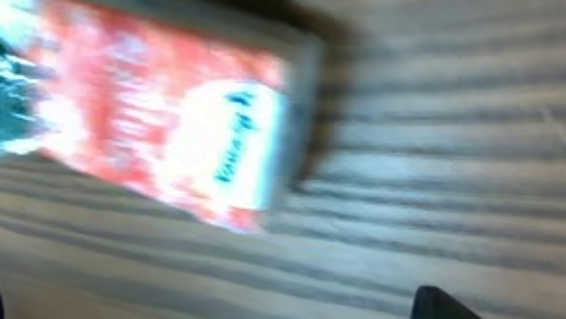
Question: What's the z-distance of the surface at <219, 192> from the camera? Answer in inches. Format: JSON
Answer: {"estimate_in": 6.5}

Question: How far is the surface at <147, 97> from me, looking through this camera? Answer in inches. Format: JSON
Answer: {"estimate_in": 6.2}

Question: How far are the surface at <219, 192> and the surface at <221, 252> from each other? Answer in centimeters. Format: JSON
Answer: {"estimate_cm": 6.3}

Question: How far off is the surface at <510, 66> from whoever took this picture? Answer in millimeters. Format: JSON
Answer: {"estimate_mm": 138}

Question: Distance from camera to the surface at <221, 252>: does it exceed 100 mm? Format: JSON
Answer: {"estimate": true}

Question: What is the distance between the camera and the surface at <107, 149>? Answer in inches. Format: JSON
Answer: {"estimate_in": 6.7}

